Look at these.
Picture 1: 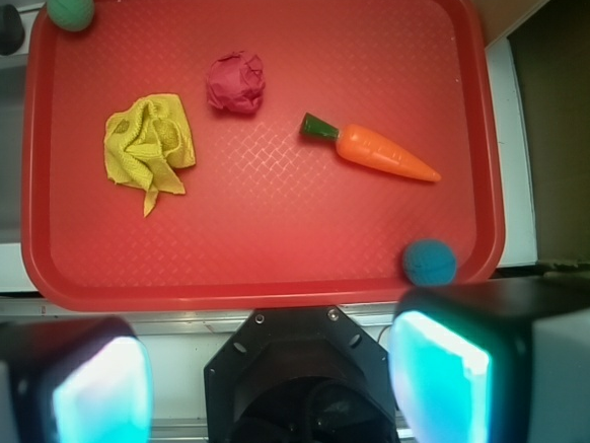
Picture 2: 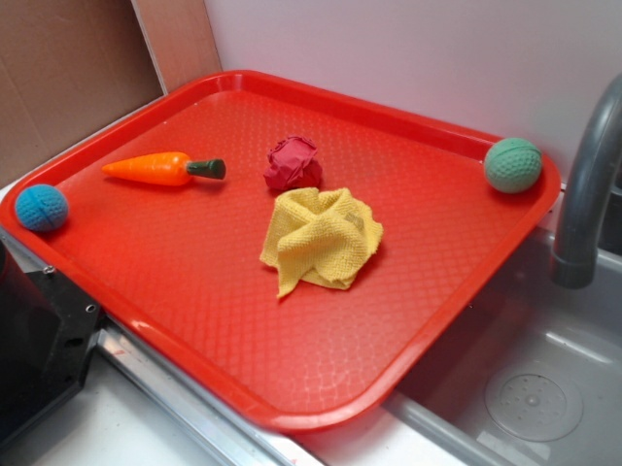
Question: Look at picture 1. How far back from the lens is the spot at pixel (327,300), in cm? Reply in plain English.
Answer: Roughly 28.6 cm from the viewpoint.

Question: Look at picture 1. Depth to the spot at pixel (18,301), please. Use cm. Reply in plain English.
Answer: Approximately 29.2 cm.

